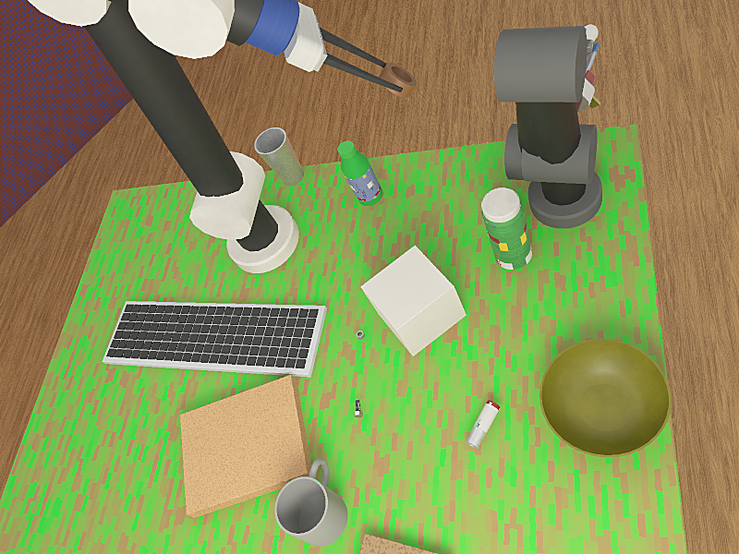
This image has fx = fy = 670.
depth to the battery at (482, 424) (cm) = 97.9
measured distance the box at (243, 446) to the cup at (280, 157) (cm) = 54.4
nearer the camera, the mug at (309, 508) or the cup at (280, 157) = mug
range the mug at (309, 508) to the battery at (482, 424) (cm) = 28.9
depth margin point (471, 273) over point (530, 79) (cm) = 30.9
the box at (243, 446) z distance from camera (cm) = 107.7
